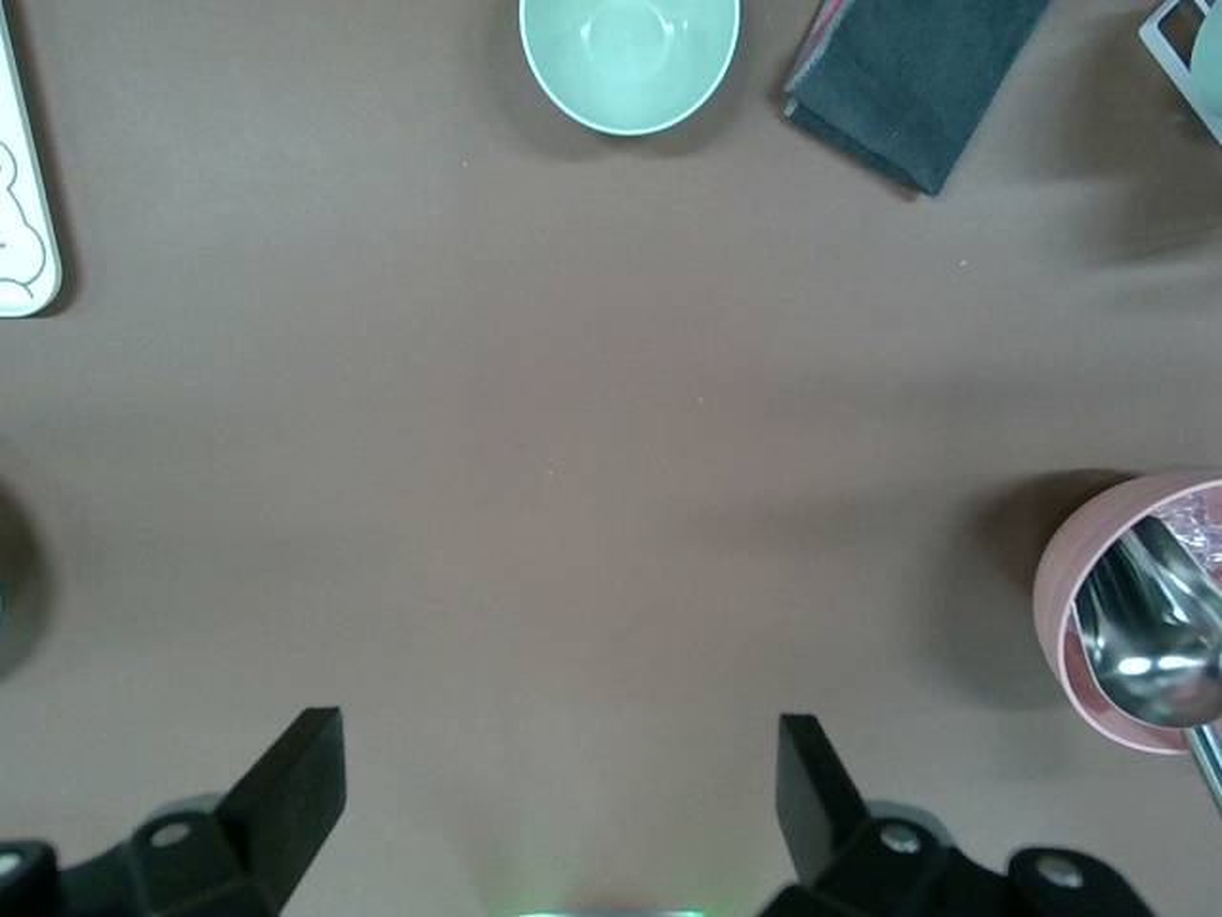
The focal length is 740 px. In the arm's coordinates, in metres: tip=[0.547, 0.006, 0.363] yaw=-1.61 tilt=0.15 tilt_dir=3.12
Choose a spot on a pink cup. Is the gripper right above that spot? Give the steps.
Pink cup: at (1104, 516)
Spot straight below the gripper: (592, 411)
Offset right in the picture ≈ 0.327 m
Offset up in the picture ≈ -0.060 m
Picture right, in the arm's axes = (cos(yaw), sin(yaw)) = (cos(-1.61), sin(-1.61)) = (-0.039, -0.999)
Picture up, in the arm's axes = (-sin(yaw), cos(yaw)) = (0.999, -0.039)
Move = offset right · picture right + offset up · picture up = 0.327 · (-0.039, -0.999) + (-0.060) · (0.999, -0.039) = (-0.073, -0.324) m
New position = tip + move = (0.547, 0.006) + (-0.073, -0.324) = (0.474, -0.318) m
Length of the move = √((-0.073)² + (-0.324)²) = 0.332 m
Lined up (within 0.02 m)? 0.332 ≥ 0.02, so no
